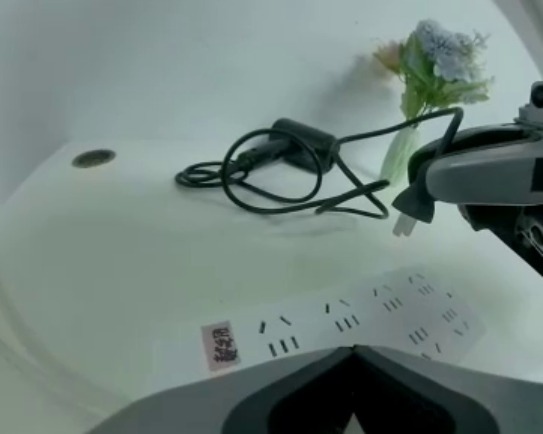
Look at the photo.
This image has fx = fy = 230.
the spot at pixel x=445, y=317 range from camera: 129 millimetres
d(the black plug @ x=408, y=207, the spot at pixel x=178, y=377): 156 millimetres
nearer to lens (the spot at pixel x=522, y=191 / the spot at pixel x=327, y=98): the spot at pixel x=522, y=191
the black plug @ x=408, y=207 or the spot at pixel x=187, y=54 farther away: the spot at pixel x=187, y=54
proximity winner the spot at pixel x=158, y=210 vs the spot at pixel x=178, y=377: the spot at pixel x=178, y=377
